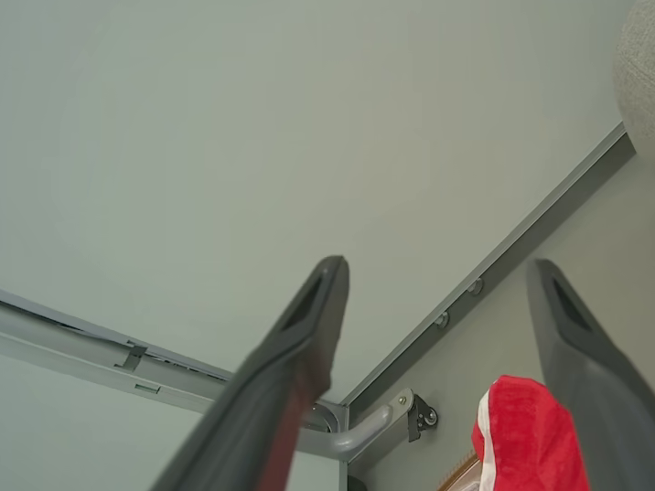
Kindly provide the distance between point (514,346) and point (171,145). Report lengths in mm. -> Roughly 599 mm.
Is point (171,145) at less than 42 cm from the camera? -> No
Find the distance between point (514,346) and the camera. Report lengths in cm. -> 70.2 cm.
